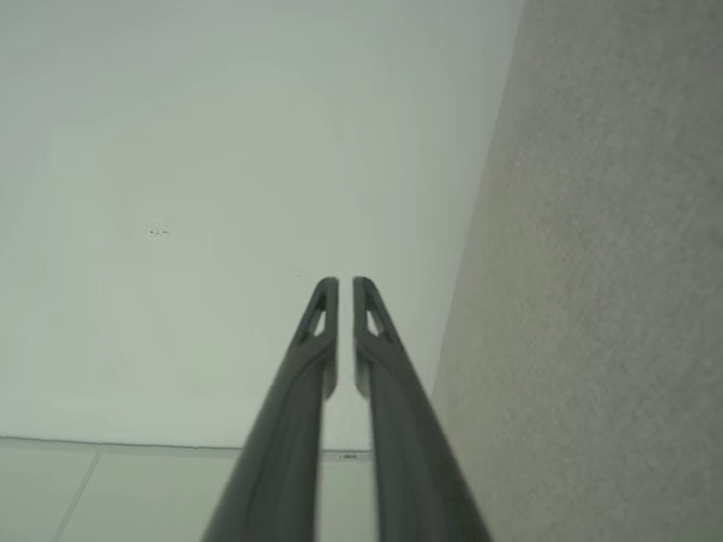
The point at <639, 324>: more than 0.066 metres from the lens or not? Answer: Yes.
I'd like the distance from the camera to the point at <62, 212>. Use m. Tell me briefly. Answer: Approximately 0.600 metres.
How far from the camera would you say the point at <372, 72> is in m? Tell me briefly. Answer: Maybe 0.500 metres.
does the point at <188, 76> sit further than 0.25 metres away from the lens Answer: Yes.
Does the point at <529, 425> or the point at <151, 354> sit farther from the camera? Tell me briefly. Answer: The point at <151, 354> is further.
